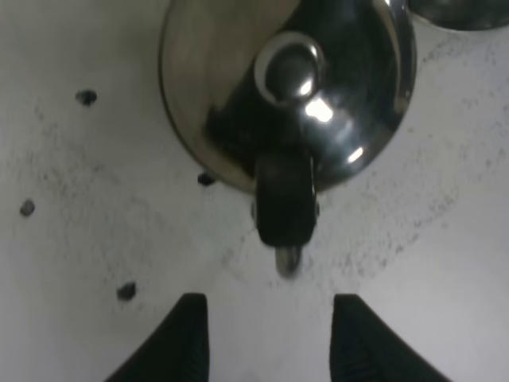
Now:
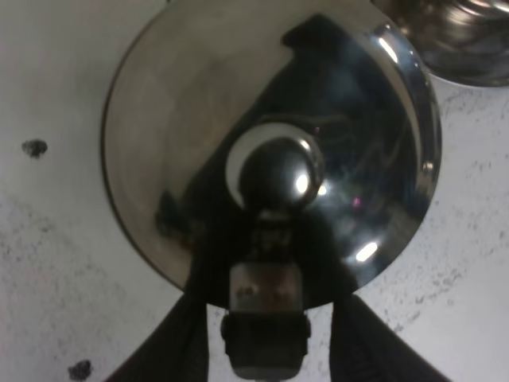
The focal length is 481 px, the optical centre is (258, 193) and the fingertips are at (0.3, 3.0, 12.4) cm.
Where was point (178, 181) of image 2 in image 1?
[221, 93]
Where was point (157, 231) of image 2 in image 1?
[203, 136]
